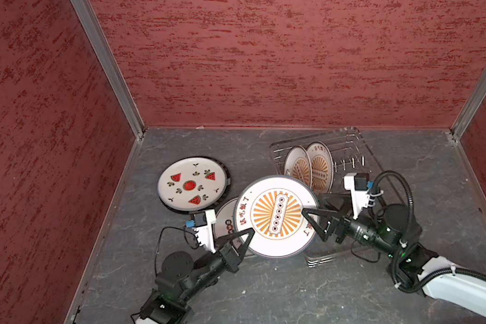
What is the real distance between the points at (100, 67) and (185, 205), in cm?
50.7
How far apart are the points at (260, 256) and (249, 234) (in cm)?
5.8
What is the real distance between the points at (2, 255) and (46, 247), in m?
0.12
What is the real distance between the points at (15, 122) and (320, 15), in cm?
77.4
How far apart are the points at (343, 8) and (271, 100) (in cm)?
38.9
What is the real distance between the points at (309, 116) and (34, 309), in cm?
96.4
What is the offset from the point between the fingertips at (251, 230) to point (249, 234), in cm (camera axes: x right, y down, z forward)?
-0.3, 0.6, -1.0
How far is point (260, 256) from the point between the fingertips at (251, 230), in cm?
6.3
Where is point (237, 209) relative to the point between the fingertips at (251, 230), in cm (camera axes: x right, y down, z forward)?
-2.8, -5.3, -2.8
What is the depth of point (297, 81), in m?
1.12
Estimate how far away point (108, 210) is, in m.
1.07
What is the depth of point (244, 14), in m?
0.94
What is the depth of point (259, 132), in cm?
124.3
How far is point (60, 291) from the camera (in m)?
0.85
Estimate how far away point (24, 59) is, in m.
0.72
